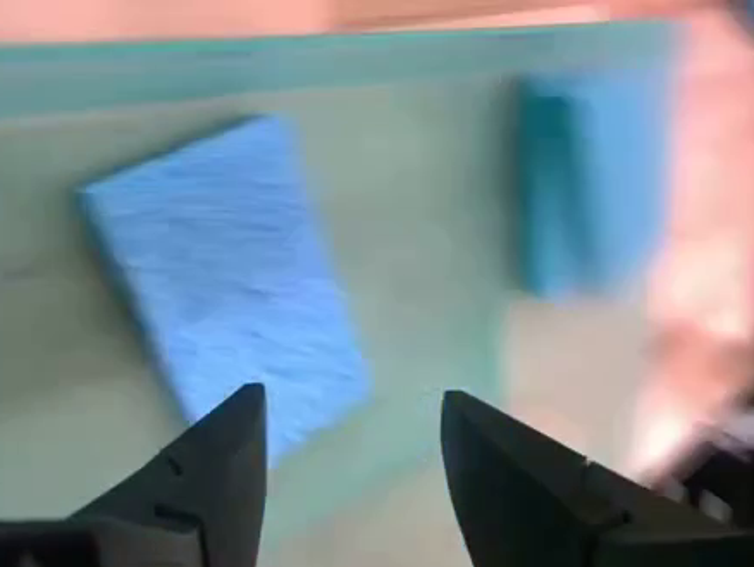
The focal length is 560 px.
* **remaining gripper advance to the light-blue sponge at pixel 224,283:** 57 mm
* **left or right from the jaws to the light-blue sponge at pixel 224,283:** left
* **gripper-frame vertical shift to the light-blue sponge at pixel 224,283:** 9 mm up
